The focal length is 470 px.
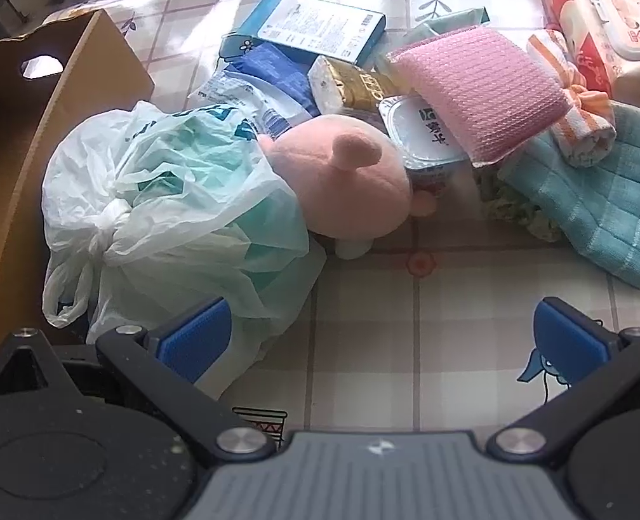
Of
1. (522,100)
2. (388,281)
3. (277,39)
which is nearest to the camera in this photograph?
(522,100)

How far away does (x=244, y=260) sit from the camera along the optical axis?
10.04 inches

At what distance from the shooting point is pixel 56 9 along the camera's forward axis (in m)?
1.29

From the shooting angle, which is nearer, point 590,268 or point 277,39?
point 590,268

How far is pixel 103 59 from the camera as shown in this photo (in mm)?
365

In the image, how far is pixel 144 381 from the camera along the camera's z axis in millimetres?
76

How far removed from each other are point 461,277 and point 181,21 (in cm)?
41.0

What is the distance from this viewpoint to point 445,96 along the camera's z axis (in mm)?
272

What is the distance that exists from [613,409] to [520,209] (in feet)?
0.85

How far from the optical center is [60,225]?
254 millimetres

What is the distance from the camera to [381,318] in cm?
32.0

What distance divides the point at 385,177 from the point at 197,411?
21.3 cm

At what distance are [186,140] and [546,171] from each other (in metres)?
0.23

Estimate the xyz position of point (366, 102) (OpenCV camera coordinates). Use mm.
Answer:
(32, -111, 321)

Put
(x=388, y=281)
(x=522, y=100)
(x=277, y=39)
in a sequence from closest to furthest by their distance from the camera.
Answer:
(x=522, y=100), (x=388, y=281), (x=277, y=39)

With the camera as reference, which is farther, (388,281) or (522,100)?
(388,281)

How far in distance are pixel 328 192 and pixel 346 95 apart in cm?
9.3

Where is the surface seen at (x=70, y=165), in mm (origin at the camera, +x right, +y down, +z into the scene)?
(-168, -57, 282)

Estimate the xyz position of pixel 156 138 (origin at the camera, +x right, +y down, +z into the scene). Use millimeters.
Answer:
(-101, -71, 271)

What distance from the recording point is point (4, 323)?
278 millimetres

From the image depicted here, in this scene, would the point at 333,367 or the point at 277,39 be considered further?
the point at 277,39

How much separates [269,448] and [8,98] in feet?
1.88

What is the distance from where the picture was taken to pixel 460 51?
0.28 meters
